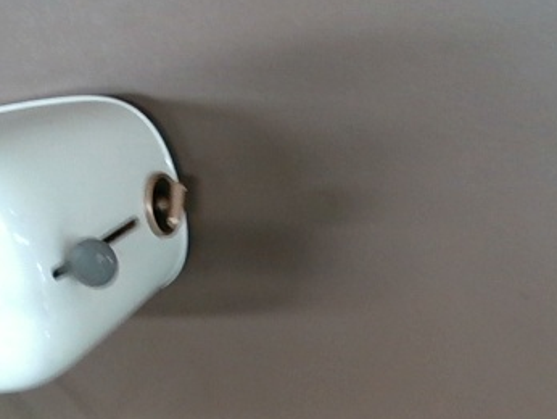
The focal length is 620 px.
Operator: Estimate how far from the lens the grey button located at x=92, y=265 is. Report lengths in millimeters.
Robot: That's 282 millimeters.
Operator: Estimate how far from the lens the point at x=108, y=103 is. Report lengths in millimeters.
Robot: That's 382 millimeters.
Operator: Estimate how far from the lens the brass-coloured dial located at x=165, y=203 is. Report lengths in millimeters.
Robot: That's 374 millimeters.
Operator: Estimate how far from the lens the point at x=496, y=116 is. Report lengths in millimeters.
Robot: That's 348 millimeters.
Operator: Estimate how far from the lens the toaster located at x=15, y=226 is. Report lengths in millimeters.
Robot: That's 271 millimeters.
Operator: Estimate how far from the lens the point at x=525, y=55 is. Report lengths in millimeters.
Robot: That's 335 millimeters.
